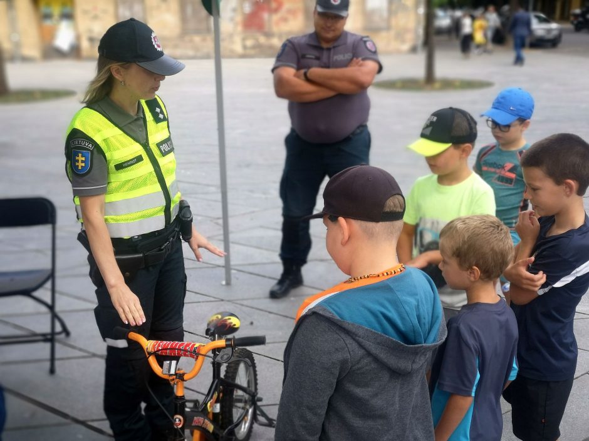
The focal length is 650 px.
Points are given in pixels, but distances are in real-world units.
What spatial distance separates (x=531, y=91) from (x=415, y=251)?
1172 cm

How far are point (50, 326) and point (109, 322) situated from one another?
173 centimetres

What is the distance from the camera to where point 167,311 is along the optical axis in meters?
2.67

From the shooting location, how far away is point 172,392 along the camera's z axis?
283 centimetres

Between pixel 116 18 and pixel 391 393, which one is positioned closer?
pixel 391 393

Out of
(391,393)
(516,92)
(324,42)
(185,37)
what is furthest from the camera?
(185,37)

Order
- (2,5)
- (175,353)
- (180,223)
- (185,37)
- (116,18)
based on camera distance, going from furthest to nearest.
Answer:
(116,18) → (185,37) → (2,5) → (180,223) → (175,353)

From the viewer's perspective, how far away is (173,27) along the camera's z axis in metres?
17.9

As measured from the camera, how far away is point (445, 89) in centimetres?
1559

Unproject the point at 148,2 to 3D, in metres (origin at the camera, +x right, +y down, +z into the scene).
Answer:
(-4.88, -7.31, 21.80)

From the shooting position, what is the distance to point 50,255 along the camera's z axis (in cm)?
521

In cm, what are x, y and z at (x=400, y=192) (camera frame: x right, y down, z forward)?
(26, -7, 159)

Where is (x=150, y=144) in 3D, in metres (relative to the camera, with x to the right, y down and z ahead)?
(-0.53, -0.28, 2.39)

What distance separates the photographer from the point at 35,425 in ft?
10.1

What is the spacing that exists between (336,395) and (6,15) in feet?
18.8

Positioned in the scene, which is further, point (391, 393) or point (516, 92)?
point (516, 92)

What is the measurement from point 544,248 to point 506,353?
433mm

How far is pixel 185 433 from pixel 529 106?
90.7 inches

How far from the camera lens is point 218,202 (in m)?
6.03

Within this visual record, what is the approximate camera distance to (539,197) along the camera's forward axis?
220cm

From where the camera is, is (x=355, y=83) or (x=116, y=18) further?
(x=116, y=18)

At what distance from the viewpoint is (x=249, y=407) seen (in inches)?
108

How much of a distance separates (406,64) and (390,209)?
21.8 meters
